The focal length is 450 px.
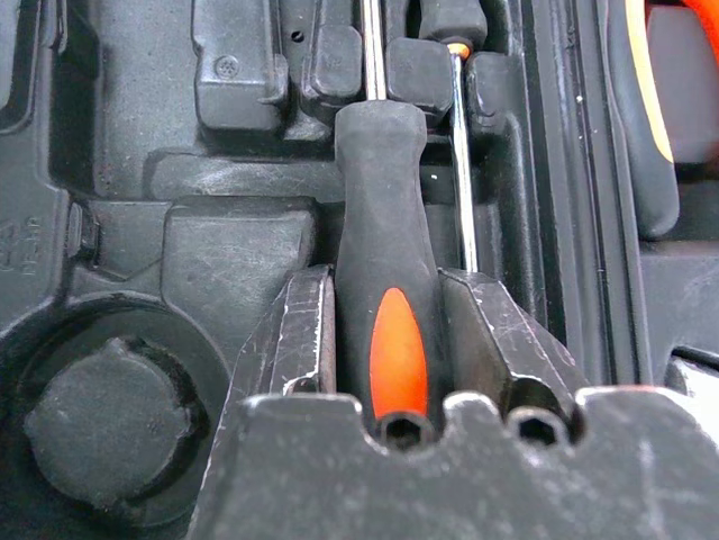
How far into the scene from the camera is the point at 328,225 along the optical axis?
0.109m

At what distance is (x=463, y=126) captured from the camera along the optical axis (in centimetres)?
11.4

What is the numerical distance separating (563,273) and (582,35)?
0.210ft

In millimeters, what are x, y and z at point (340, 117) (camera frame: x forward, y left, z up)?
(101, 3, 34)

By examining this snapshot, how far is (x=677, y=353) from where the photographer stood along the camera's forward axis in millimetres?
104

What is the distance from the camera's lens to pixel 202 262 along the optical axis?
0.097 metres

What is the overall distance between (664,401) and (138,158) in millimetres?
121

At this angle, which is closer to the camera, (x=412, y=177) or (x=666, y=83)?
(x=412, y=177)

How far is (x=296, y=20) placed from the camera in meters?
0.116

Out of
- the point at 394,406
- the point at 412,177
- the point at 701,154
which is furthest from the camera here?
the point at 701,154

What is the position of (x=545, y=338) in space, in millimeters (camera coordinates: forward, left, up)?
(71, -31, -11)

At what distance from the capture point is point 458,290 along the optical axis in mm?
87

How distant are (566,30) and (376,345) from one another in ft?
0.317

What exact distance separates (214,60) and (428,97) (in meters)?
0.054

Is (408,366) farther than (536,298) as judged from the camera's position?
No

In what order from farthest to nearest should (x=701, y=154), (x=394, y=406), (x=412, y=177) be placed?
(x=701, y=154) → (x=412, y=177) → (x=394, y=406)

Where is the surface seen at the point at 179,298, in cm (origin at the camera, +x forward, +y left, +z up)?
(9.5, 3.8, -0.7)

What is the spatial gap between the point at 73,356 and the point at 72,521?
3.3 centimetres

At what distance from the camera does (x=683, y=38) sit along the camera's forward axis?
12.3 centimetres

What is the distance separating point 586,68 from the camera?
0.366ft

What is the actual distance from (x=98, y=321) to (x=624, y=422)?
100 mm

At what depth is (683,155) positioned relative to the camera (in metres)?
0.118
